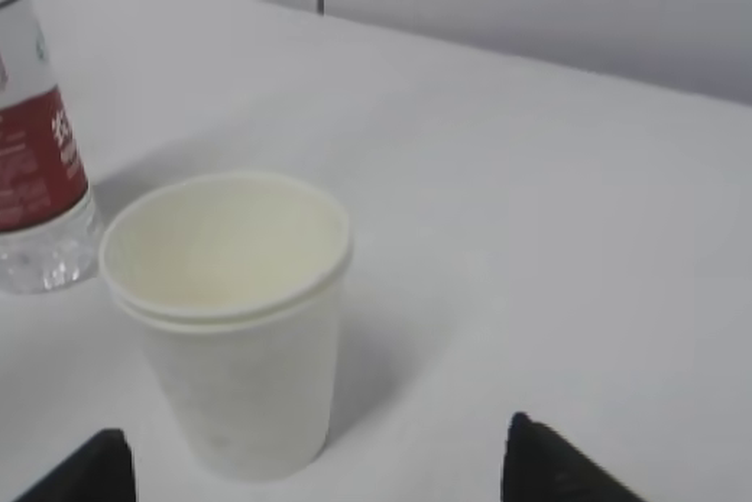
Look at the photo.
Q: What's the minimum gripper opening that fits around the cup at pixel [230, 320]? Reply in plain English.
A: To fit around the cup at pixel [230, 320], the fingers should spread 6.8 centimeters.
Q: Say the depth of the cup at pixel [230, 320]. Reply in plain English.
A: The cup at pixel [230, 320] lies at roughly 19.2 centimeters from the camera.
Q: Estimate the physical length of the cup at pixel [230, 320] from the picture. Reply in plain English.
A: The object referred to as the cup at pixel [230, 320] is roughly 9.7 centimeters long.
